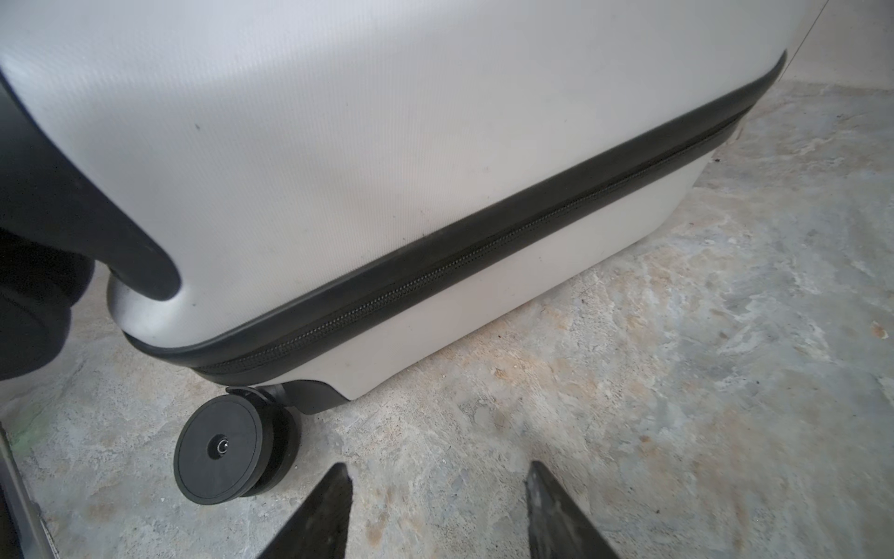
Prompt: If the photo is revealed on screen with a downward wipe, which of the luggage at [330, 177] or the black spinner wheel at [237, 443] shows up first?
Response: The luggage.

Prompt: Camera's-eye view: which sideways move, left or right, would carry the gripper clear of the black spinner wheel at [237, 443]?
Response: Right.

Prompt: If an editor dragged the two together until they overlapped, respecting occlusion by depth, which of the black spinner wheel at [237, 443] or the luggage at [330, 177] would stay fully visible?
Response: The luggage.

